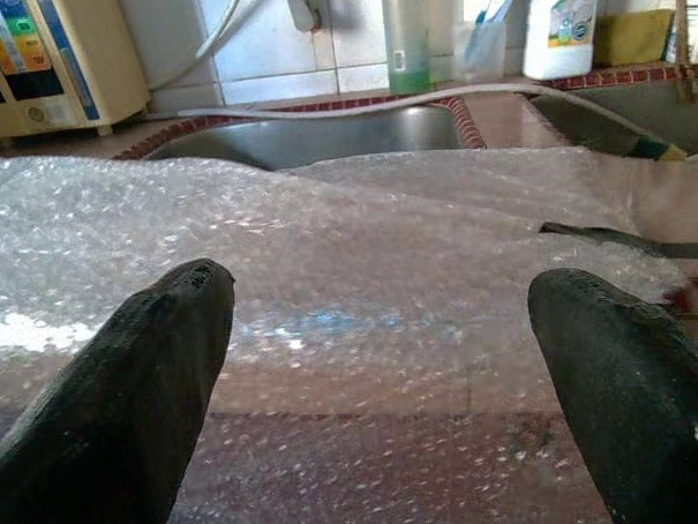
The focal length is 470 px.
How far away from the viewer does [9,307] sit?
0.253 metres

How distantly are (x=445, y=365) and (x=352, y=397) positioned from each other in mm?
48

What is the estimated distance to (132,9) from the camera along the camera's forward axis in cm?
69.8

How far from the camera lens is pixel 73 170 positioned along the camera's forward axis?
0.344 metres

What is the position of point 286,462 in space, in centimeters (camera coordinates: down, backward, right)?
(11.4, -26.4, -3.6)

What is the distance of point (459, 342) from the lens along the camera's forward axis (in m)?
0.197

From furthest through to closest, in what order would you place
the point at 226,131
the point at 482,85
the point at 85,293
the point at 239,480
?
1. the point at 226,131
2. the point at 482,85
3. the point at 239,480
4. the point at 85,293

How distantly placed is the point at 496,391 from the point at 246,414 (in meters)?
0.126

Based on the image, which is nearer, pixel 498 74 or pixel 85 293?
pixel 85 293

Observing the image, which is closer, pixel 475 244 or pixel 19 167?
pixel 475 244

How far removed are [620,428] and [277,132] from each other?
0.665m

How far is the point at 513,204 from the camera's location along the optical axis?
0.258m

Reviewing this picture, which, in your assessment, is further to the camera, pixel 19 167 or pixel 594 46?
pixel 594 46

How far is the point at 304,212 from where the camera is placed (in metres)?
0.265

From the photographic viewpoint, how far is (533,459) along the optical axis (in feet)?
0.771

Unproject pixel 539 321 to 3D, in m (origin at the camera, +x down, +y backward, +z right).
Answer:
(0.013, -0.102, 0.042)

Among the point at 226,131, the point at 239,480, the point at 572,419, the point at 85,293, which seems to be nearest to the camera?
the point at 572,419

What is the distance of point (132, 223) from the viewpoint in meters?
0.288

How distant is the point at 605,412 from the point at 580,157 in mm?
286

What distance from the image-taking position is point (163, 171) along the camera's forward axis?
33.1 cm

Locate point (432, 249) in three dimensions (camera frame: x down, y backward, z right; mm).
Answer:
(-6, -227, 41)

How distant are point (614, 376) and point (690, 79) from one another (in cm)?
71.2
